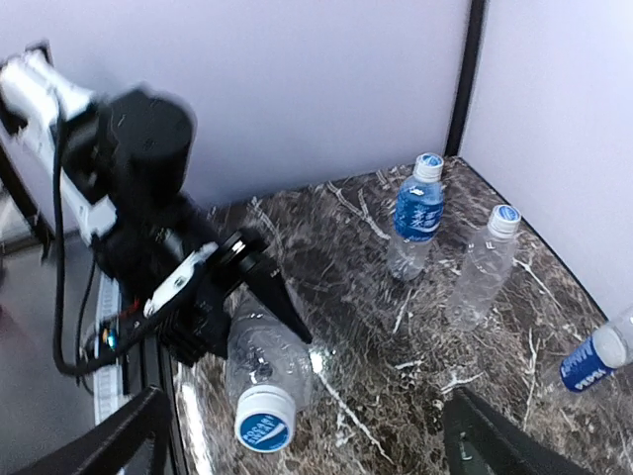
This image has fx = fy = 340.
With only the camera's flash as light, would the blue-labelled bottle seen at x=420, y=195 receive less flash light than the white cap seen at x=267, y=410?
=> yes
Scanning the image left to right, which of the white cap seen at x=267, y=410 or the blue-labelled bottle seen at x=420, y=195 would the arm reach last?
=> the blue-labelled bottle
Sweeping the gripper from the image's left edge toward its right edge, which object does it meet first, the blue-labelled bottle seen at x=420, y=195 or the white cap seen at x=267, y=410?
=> the white cap
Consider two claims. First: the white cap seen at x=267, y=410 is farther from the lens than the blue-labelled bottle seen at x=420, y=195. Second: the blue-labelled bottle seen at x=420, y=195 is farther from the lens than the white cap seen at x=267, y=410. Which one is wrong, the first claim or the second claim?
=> the first claim
